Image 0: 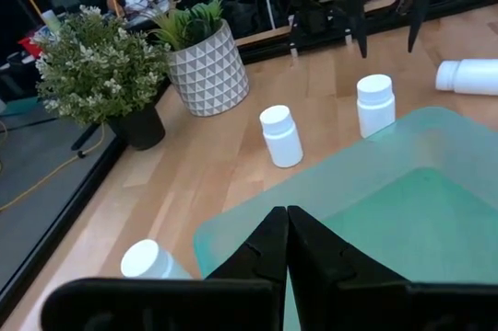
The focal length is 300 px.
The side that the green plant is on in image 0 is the left.
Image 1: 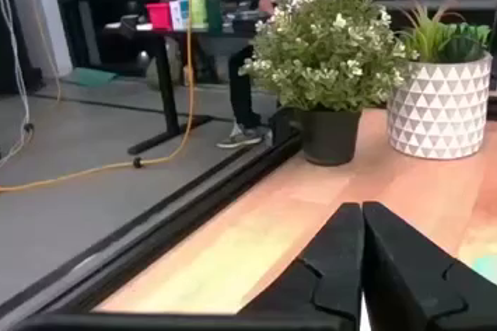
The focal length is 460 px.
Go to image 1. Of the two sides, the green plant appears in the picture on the right.
